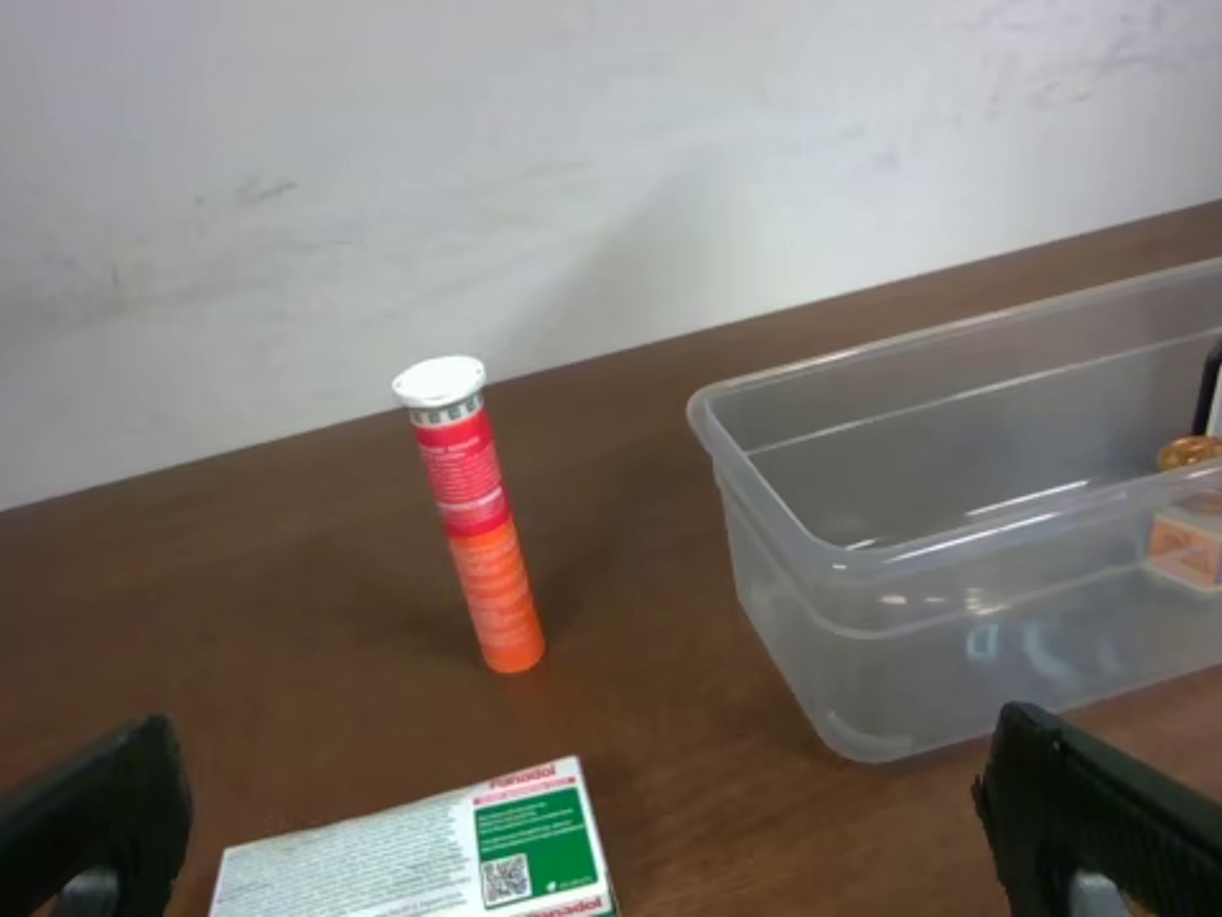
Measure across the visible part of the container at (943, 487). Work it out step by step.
Physical size ≈ 16.2 cm
Edge pixels: (1040, 303), (1138, 686)
Apparent size = √((1138 − 1040)² + (686 − 303)²) = 395 px
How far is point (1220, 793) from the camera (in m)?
0.26
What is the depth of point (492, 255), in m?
0.60
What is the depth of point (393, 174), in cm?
56.3
